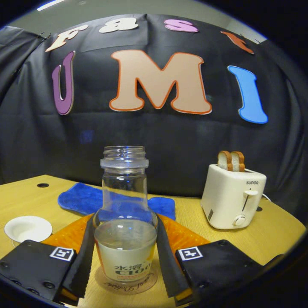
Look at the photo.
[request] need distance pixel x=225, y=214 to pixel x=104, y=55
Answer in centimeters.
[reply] Estimated: 76.8 cm.
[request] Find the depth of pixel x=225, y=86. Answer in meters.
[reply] The camera is 0.428 m from pixel x=225, y=86.
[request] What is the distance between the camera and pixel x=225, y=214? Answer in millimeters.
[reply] It's 270 mm away.
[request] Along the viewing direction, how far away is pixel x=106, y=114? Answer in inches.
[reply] Looks like 18.5 in.
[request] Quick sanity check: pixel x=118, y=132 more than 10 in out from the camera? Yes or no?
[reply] Yes
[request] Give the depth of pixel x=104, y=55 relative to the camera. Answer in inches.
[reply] Around 16.6 in.
